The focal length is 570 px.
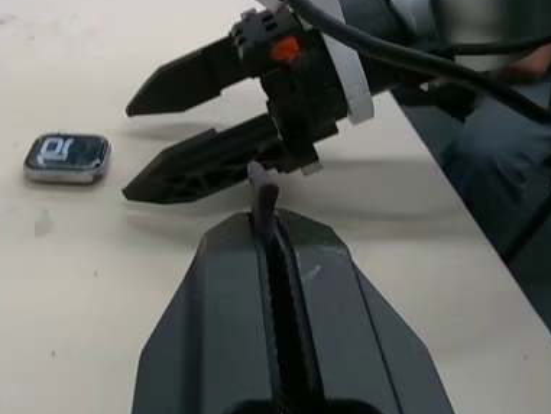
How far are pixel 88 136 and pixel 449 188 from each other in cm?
19.3

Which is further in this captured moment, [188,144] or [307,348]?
[188,144]

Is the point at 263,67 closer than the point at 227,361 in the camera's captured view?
No

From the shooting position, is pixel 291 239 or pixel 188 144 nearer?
pixel 291 239

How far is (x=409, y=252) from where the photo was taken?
10.57 inches

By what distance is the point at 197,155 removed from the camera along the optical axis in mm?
240

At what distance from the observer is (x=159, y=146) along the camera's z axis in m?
0.309

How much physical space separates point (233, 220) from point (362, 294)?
2.5 cm

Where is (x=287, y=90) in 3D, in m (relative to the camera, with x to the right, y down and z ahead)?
(0.004, -0.049, 0.243)

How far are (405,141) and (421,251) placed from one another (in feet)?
0.322

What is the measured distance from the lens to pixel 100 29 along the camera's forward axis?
432mm

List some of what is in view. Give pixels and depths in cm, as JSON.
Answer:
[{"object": "strap", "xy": [262, 201], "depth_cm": 9.0}]

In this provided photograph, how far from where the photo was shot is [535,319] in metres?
0.249

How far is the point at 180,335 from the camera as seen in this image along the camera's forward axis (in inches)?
2.70

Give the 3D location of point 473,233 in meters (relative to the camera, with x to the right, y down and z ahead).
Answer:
(0.095, 0.013, 0.287)

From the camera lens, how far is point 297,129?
24.9 cm

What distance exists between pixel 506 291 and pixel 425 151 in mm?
108

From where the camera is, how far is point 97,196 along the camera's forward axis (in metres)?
0.270
